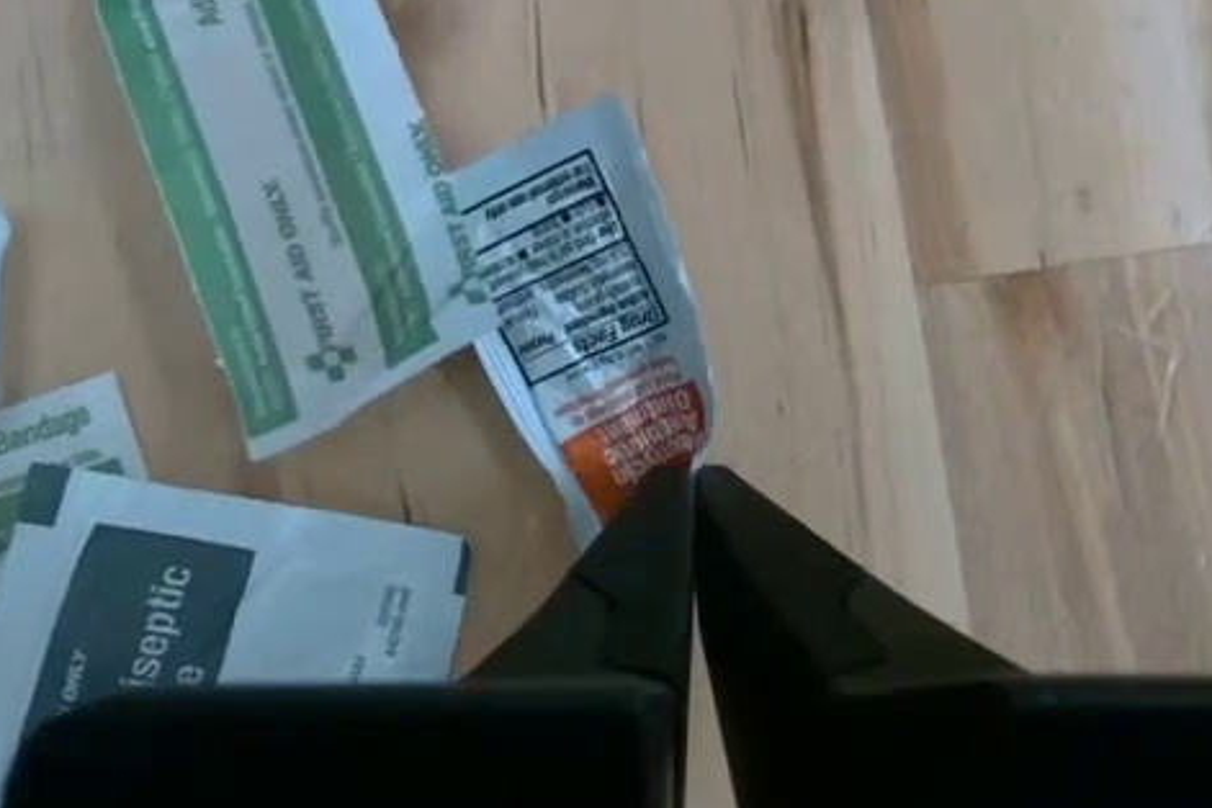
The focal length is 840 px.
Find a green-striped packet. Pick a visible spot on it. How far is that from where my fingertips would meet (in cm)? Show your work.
Where the fingertips would meet: at (701, 497), depth: about 10.9 cm
Green-striped packet: at (304, 119), depth: about 8.8 cm
Ahead = object depth - fingertip depth = 8.8 - 10.9 = -2.1 cm
Right of the fingertips: about -4.4 cm
Down from the fingertips: about -4.3 cm
Total distance = sqrt(ahead^2 + right^2 + down^2) = sqrt((-2.1)^2 + (-4.4)^2 + (-4.3)^2) = 6.5 cm
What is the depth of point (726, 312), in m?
0.090
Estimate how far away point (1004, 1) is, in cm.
9.0
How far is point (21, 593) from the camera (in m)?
0.086
